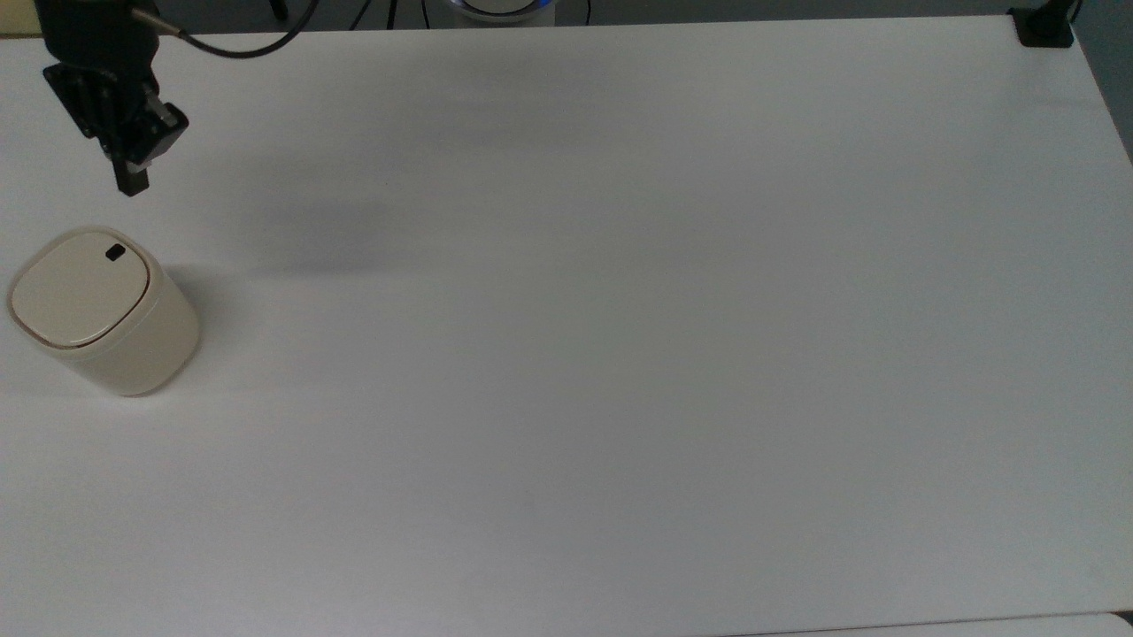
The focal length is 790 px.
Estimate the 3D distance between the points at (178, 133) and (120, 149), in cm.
5.4
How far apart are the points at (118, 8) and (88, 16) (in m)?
0.019
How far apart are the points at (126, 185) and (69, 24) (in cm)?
15.0
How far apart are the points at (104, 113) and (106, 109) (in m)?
0.009
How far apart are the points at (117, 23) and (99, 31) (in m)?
0.013
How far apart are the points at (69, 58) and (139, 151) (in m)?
0.083
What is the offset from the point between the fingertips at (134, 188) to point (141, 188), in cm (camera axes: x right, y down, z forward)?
1.2, 0.1, -1.1
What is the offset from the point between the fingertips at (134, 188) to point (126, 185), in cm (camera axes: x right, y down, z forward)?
0.3, 0.0, -1.8
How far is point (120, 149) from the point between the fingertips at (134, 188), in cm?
5.3
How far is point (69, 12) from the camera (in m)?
0.529
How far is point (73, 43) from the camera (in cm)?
54.5
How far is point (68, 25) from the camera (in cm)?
53.6
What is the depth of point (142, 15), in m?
0.558
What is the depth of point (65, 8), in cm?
52.9
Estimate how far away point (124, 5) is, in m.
0.560
